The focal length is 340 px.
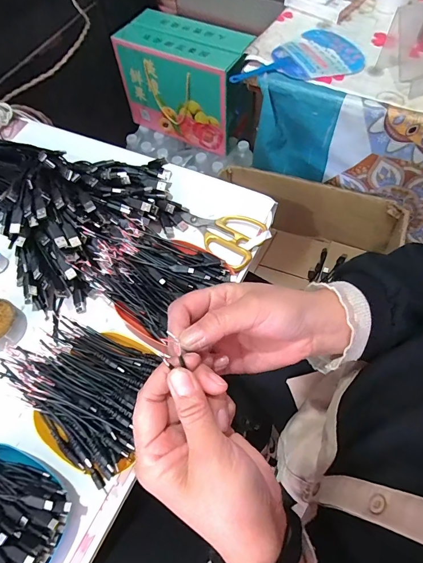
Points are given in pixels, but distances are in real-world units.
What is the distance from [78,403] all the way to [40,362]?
0.07m

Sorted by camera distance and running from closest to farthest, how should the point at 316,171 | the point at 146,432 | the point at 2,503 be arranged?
the point at 146,432, the point at 2,503, the point at 316,171

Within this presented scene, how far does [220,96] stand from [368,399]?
78.8cm

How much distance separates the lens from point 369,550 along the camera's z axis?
207 millimetres

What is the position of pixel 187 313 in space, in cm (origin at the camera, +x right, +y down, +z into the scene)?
(-1.8, 2.5, 26.0)

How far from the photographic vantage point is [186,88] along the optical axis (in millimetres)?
869

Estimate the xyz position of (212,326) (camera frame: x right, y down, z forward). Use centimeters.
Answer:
(0.1, 3.2, 23.8)

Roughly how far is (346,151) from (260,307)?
57.6cm

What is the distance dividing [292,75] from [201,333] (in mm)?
605

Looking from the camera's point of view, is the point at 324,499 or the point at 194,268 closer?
the point at 324,499

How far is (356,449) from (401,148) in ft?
1.88

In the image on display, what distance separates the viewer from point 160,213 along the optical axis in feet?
1.67

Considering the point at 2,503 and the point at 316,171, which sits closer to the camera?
the point at 2,503

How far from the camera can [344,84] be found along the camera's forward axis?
0.63 m

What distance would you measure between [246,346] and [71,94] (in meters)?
0.84

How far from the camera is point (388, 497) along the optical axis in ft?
0.71

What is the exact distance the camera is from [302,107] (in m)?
0.66

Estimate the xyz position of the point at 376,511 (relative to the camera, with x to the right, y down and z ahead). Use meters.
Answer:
(0.107, 0.149, 0.217)

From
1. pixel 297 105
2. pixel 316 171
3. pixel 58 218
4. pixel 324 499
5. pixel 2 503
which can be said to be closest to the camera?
pixel 324 499

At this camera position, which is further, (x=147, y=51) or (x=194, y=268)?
(x=147, y=51)

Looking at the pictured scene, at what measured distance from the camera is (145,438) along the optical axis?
0.688 feet

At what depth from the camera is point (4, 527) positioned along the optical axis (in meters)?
0.30

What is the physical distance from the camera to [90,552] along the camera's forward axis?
33.2 cm
